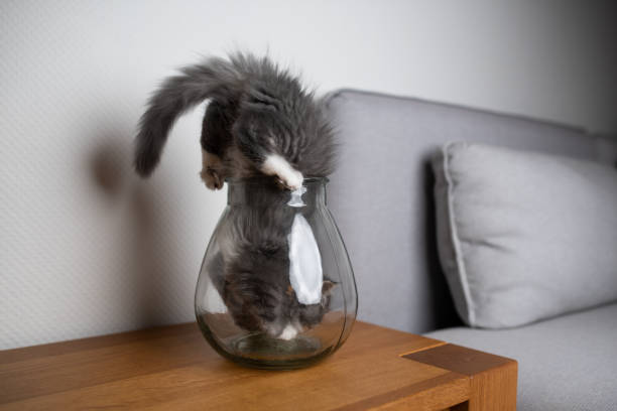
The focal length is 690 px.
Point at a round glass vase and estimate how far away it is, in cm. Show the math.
Position in the image: (275, 277)
Edges: (275, 182), (275, 368)
Apparent span = 368 - 182 = 186 px
True span ≈ 22.5 cm
Depth = focal length * true span / apparent span = 690 * 22.5 / 186 = 83.5 cm
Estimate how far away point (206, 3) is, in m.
1.117
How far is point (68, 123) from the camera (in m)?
0.986
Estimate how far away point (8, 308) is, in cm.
95.1
